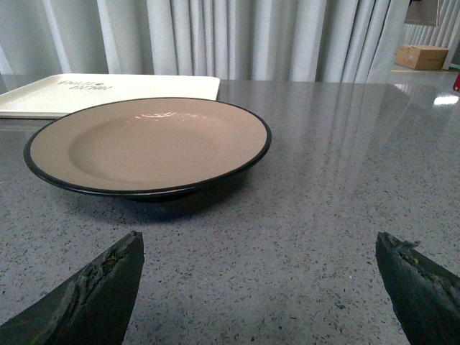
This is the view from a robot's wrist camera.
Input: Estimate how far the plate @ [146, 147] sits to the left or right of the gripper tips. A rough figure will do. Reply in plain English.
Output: 102 millimeters left or so.
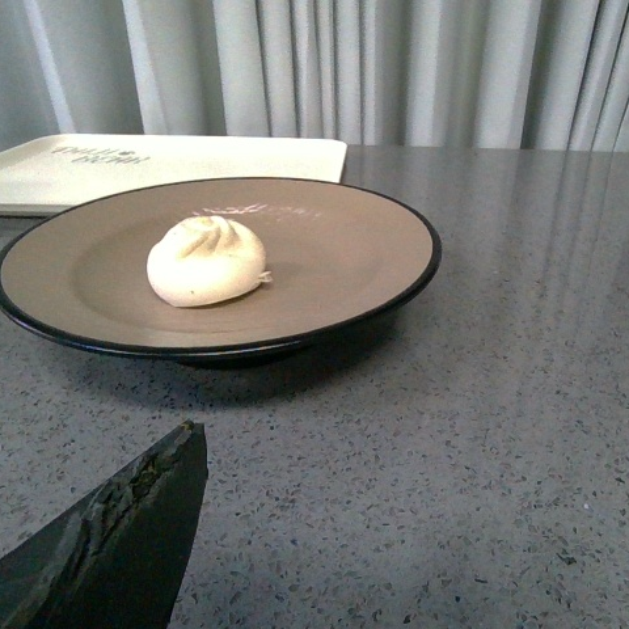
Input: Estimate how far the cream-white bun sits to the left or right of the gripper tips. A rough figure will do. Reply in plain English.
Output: 83 millimeters left or so.
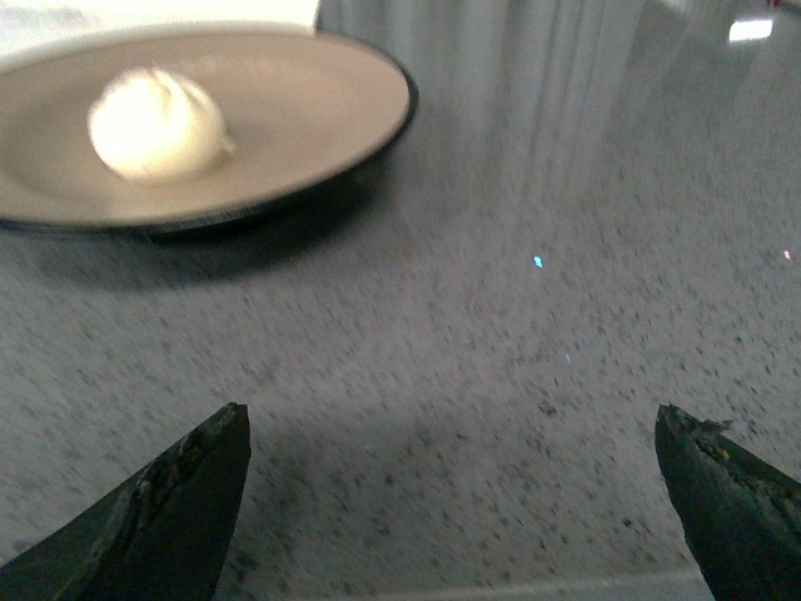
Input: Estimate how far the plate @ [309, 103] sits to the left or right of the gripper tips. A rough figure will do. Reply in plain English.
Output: 60 millimeters left or so.
